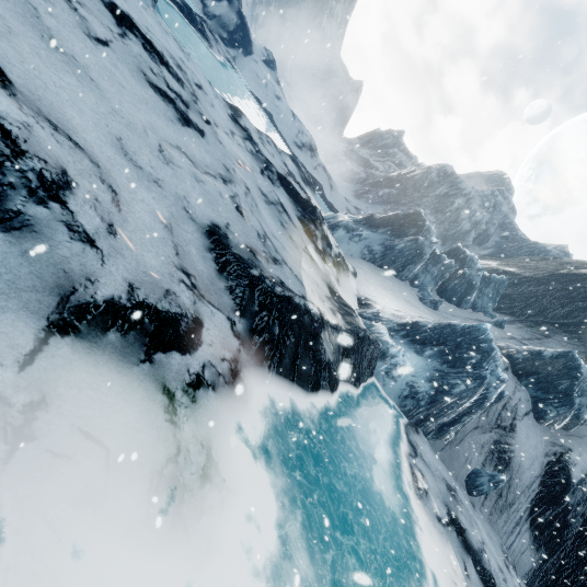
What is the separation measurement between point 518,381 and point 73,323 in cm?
2781

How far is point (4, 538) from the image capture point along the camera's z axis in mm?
2920

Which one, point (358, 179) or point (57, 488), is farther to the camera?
point (358, 179)

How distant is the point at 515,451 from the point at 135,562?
23.7m

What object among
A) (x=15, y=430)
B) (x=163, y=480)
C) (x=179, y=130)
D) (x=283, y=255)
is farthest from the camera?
(x=283, y=255)

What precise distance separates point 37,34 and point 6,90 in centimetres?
320

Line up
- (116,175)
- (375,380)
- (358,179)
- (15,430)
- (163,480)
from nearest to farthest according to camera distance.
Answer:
1. (15,430)
2. (163,480)
3. (116,175)
4. (375,380)
5. (358,179)

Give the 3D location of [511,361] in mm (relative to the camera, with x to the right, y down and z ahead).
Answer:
(15264, 4827, 25079)

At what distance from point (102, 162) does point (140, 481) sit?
18.6 feet

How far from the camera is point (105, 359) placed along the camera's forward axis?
14.9 ft

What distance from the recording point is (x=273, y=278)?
9723 mm

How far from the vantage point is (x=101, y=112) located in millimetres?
7706

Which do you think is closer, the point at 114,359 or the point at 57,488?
the point at 57,488

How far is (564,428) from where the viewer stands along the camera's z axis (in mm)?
24020

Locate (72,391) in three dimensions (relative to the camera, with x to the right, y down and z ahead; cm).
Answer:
(-259, 116, 399)

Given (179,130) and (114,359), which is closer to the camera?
(114,359)

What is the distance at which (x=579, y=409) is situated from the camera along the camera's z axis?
24.0 metres

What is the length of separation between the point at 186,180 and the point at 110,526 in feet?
26.6

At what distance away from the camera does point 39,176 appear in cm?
477

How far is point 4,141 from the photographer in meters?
4.62

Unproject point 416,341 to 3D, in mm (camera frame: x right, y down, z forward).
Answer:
(7164, 2806, 20692)

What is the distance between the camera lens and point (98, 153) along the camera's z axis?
6.68 metres

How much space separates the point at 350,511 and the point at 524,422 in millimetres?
19390
